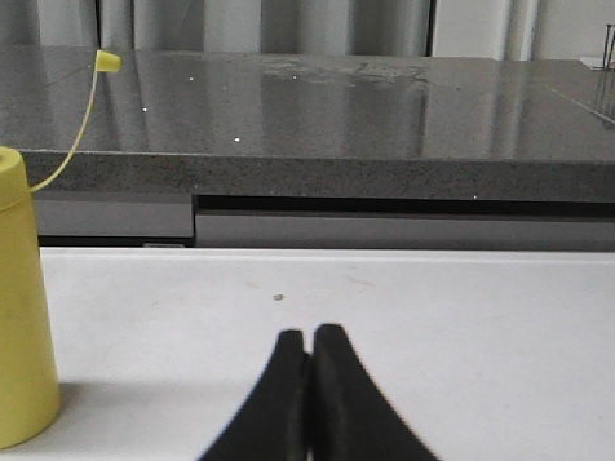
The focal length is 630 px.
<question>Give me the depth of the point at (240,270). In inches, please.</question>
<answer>The camera is 22.6 inches from the point at (240,270).</answer>
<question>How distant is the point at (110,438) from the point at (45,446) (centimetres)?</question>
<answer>Approximately 3.5 centimetres.</answer>
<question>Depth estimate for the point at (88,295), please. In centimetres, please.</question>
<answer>Roughly 52.8 centimetres.</answer>
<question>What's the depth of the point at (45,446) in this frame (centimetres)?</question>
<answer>Roughly 37.3 centimetres from the viewpoint.</answer>
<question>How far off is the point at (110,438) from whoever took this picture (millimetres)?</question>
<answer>Maybe 380 millimetres.</answer>
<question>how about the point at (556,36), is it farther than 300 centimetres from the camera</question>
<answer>Nope.</answer>
